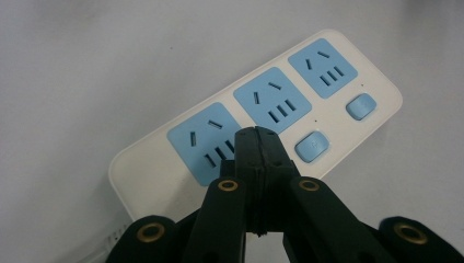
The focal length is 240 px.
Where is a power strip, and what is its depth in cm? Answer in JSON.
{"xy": [317, 95], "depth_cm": 13.8}
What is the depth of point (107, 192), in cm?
13.8
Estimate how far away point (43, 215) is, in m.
0.130
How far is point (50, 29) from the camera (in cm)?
17.1
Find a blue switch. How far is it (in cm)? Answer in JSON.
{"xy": [313, 145], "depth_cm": 12.6}
